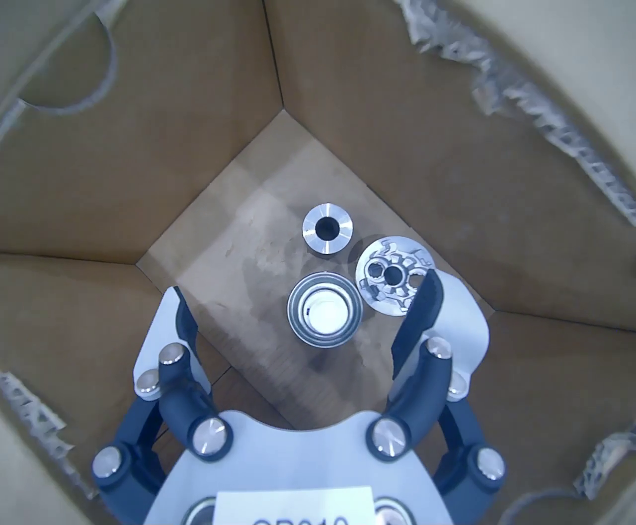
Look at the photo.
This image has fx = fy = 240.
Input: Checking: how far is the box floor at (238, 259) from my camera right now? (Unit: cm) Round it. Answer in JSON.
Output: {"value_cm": 24}
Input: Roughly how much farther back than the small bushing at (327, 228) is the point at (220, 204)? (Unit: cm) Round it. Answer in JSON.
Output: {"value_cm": 5}
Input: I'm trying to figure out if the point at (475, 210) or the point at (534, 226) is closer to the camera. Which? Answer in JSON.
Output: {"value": "point at (534, 226)"}
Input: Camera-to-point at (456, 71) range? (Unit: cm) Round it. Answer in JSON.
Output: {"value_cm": 9}
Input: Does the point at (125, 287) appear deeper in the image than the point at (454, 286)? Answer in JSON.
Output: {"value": true}
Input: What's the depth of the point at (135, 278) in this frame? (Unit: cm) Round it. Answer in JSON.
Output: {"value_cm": 23}
